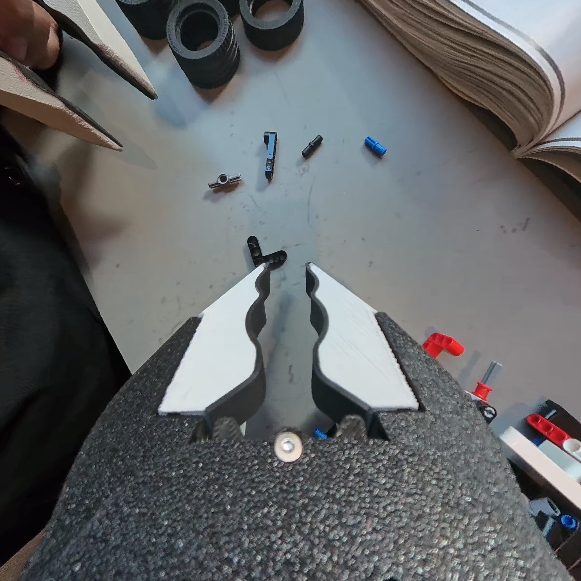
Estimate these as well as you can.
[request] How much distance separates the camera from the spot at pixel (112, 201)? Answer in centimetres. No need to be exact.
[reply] ~18 centimetres.
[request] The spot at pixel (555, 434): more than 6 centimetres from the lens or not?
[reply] Yes.
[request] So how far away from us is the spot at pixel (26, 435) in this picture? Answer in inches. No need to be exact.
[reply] ~6 inches.
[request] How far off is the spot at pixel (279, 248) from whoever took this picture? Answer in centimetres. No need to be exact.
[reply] ~17 centimetres.
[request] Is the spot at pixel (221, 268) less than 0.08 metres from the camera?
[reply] No.
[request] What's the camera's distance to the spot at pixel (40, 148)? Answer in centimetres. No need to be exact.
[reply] ~19 centimetres.
